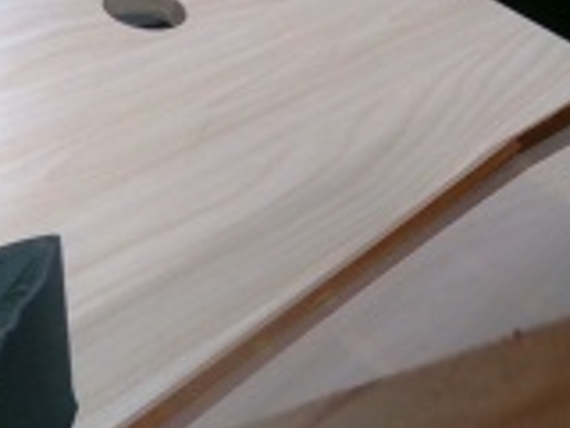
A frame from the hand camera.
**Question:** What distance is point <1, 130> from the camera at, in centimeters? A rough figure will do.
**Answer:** 35 cm.

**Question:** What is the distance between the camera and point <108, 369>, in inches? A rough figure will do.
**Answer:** 11 in.

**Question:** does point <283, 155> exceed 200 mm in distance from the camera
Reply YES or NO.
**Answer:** YES.

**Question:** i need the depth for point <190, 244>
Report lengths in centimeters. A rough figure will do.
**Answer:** 32 cm.

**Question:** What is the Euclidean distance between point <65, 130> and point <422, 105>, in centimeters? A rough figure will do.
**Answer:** 20 cm.

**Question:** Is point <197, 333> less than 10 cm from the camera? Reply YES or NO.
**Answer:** NO.

